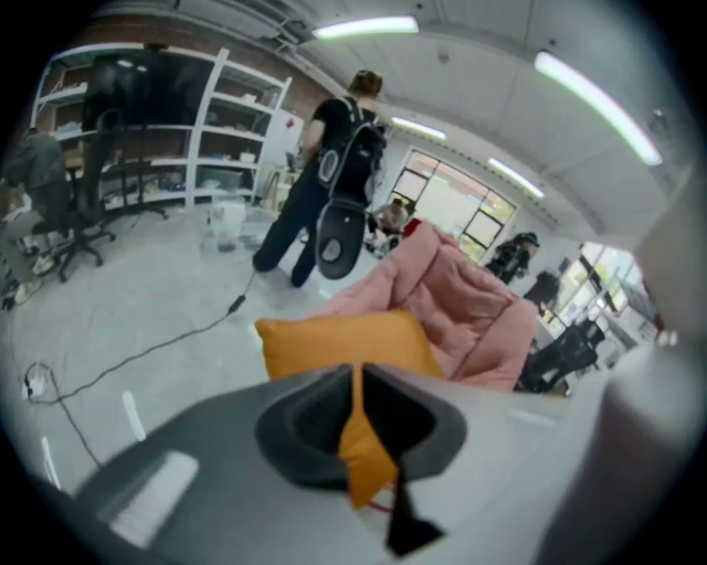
[INFO] the chair seen at [460, 305] compared to the cushion seen at [330, 342], nearer: cushion
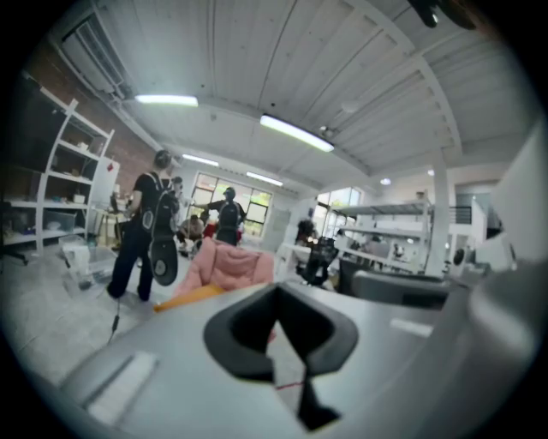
[INFO] the cushion seen at [185, 298] compared to the surface at [247, 139], nearer: cushion seen at [185, 298]
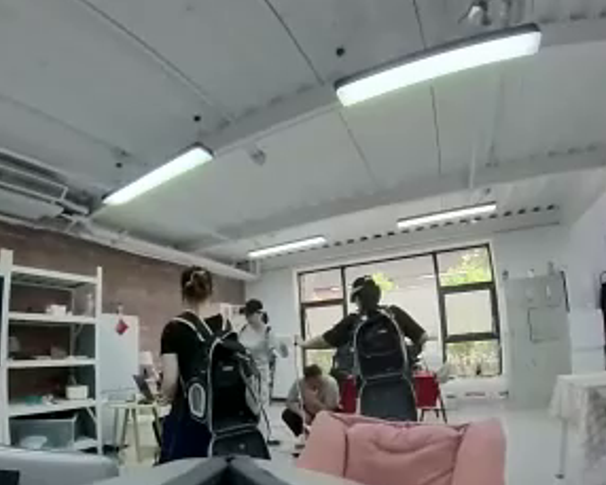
[INFO] the chair seen at [410, 460] compared to the surface at [280, 121], nearer: chair seen at [410, 460]
